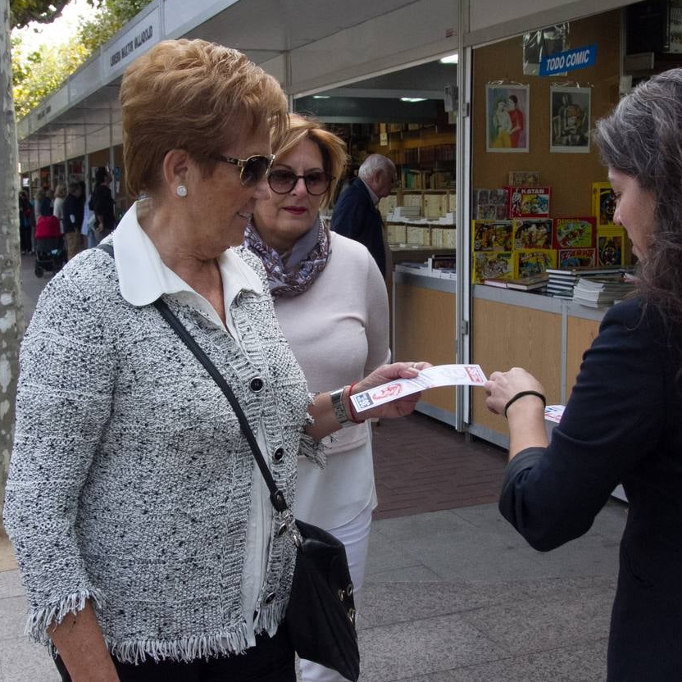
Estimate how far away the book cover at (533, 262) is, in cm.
727.7
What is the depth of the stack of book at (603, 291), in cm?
598.8
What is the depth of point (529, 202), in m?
7.246
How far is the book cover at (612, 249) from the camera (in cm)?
739.1
